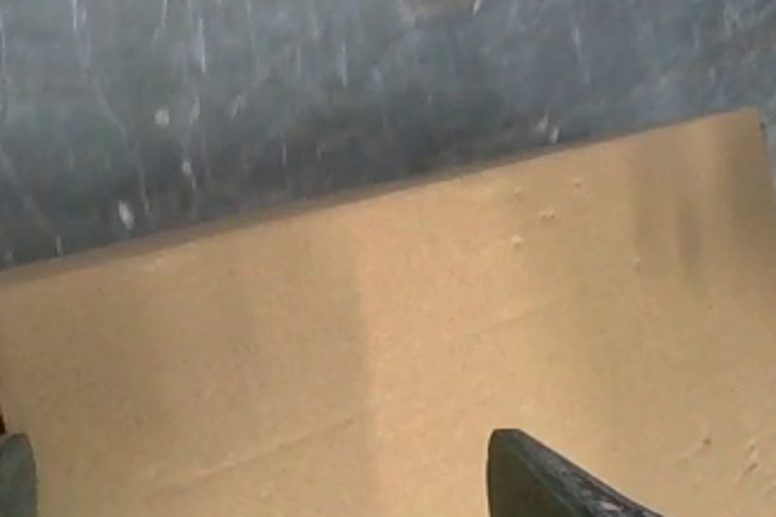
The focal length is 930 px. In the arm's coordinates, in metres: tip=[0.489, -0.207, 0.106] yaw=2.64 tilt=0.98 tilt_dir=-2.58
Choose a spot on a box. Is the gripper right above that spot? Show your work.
Box: pixel (258, 403)
Going straight down, the gripper lands at: (187, 435)
Error right in the picture: about 0.015 m
Error up in the picture: about 0.004 m
Picture right, in the arm's axes = (cos(yaw), sin(yaw)) = (cos(2.64), sin(2.64)) = (-0.877, 0.481)
Picture up, in the arm's axes = (-sin(yaw), cos(yaw)) = (-0.481, -0.877)
Move = error right * picture right + error up * picture up = 0.015 * (-0.877, 0.481) + 0.004 * (-0.481, -0.877) = (-0.015, 0.004) m
Target = tip + move = (0.489, -0.207) + (-0.015, 0.004) = (0.474, -0.203) m
Distance to move = sqrt((-0.015)^2 + 0.004^2) = 0.016 m
Lined up (within 0.02 m)? 0.016 < 0.02, so yes
